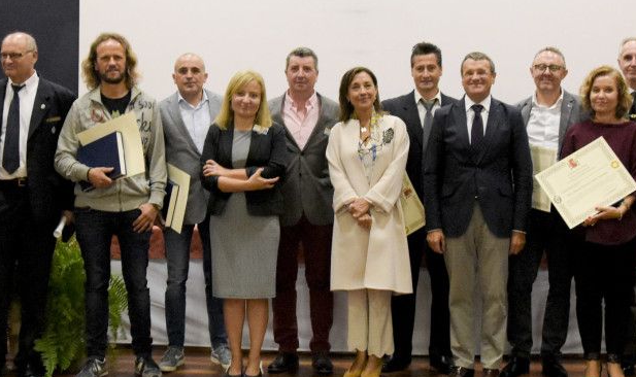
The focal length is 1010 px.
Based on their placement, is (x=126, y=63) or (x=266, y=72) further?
(x=266, y=72)

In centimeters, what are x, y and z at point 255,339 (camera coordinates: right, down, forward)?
(-27, 65, 433)

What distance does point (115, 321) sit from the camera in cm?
460

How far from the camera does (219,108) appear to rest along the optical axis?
4813mm

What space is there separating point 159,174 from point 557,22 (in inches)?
144

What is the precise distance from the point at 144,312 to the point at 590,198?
6.36ft

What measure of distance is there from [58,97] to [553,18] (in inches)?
152

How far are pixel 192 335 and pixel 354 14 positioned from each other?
9.57 ft

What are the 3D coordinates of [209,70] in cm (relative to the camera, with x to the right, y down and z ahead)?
(-78, -85, 726)

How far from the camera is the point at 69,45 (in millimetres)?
7606

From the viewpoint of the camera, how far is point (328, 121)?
178 inches

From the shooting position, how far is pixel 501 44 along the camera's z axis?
703 centimetres

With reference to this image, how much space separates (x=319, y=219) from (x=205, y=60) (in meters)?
3.10

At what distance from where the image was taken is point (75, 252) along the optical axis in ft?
15.1

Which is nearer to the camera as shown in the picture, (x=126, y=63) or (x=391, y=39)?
(x=126, y=63)

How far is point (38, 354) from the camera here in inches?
173

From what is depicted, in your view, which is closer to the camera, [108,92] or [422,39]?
[108,92]

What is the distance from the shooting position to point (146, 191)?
426 centimetres

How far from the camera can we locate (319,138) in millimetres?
4460

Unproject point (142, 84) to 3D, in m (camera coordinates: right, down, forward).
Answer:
(-1.30, -0.77, 7.44)

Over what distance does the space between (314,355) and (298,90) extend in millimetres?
1209
